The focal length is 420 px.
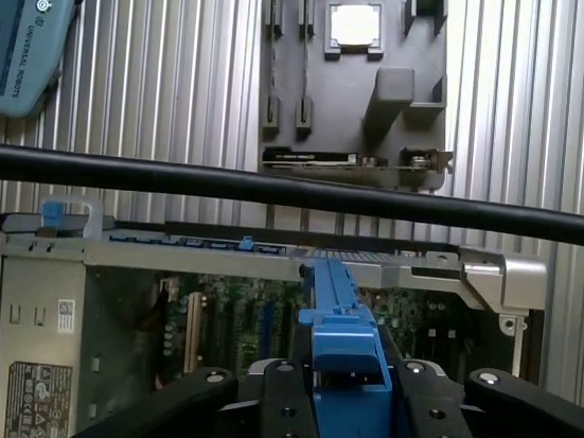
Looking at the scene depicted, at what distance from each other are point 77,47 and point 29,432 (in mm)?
406

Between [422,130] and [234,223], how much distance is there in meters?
0.233

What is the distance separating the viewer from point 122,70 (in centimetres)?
49.1

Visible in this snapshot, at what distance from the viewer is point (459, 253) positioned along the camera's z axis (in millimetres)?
407

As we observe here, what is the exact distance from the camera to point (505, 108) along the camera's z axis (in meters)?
0.457

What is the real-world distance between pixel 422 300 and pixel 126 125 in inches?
15.27

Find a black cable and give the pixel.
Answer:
(287, 190)

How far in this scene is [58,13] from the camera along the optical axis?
46.0cm

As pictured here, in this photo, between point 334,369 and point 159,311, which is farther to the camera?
point 159,311

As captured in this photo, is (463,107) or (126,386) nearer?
(126,386)

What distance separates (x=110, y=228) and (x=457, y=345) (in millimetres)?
400

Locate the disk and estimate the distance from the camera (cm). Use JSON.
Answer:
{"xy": [343, 360], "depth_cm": 11.0}

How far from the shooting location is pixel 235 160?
0.478 meters

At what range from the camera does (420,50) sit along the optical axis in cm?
45.8

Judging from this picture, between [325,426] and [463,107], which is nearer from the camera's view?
[325,426]

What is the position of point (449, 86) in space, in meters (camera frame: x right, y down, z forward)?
(0.177, -0.149, 0.462)

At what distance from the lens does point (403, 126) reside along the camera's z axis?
457 mm

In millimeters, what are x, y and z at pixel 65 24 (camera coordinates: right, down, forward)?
(-248, -212, 465)

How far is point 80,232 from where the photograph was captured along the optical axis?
0.347 metres
